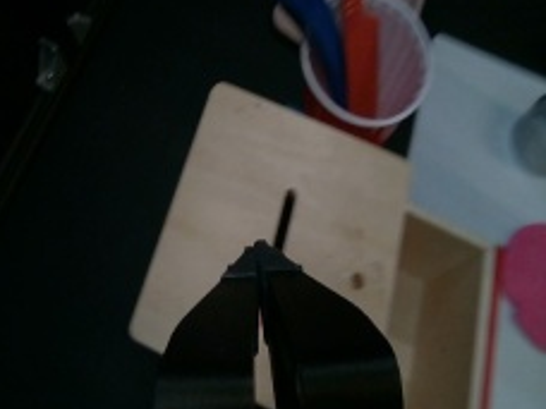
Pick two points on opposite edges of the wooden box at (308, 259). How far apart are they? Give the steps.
Real span ~ 22.2 cm
Opposite edges: (170, 209), (485, 324)
Apparent span = sqrt((485 - 170)**2 + (324 - 209)**2) = 335 px
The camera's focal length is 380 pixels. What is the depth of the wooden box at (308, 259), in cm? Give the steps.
Distance from the camera = focal length * real span / apparent span = 380 * 22.2 / 335 = 25.2 cm
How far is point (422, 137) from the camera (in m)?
0.381
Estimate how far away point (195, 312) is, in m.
0.093
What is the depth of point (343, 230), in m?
0.249
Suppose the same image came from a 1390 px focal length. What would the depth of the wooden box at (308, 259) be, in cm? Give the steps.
Distance from the camera = focal length * real span / apparent span = 1390 * 22.2 / 335 = 92.1 cm
